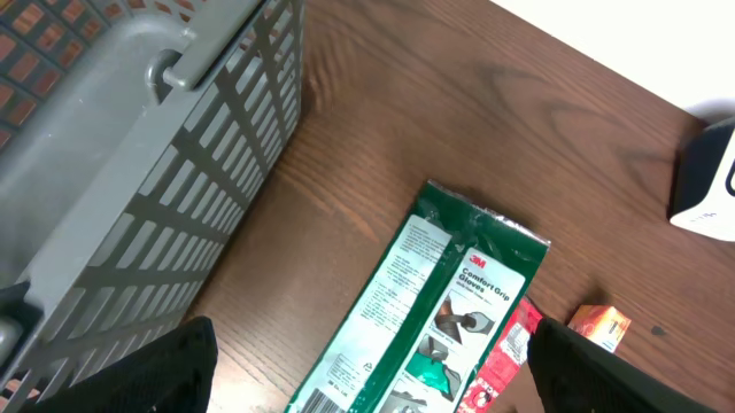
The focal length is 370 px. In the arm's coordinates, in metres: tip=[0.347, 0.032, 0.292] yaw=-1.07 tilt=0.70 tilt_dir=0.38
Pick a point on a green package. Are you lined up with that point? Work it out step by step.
Green package: at (415, 339)
Spot straight below the gripper: (338, 308)
Error right in the picture ≈ 0.072 m
Error up in the picture ≈ -0.026 m
Picture right, in the arm's axes = (cos(yaw), sin(yaw)) = (cos(-1.07), sin(-1.07)) = (0.480, -0.877)
Picture up, in the arm's axes = (-sin(yaw), cos(yaw)) = (0.877, 0.480)
Move = error right × picture right + error up × picture up = 0.072 × (0.480, -0.877) + (-0.026) × (0.877, 0.480) = (0.012, -0.076) m
Target = tip + move = (0.347, 0.032) + (0.012, -0.076) = (0.359, -0.044) m
Length of the move = √(0.012² + (-0.076)²) = 0.077 m
Lined up (within 0.02 m)? 0.077 ≥ 0.02, so no
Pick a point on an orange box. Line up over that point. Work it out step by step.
Orange box: at (601, 322)
Spot straight below the gripper: (338, 308)
Error right in the picture ≈ 0.251 m
Error up in the picture ≈ -0.010 m
Picture right, in the arm's axes = (cos(yaw), sin(yaw)) = (cos(-1.07), sin(-1.07)) = (0.480, -0.877)
Picture up, in the arm's axes = (-sin(yaw), cos(yaw)) = (0.877, 0.480)
Move = error right × picture right + error up × picture up = 0.251 × (0.480, -0.877) + (-0.010) × (0.877, 0.480) = (0.112, -0.225) m
Target = tip + move = (0.347, 0.032) + (0.112, -0.225) = (0.459, -0.193) m
Length of the move = √(0.112² + (-0.225)²) = 0.251 m
Lined up before moving (within 0.02 m)? 0.251 ≥ 0.02, so no
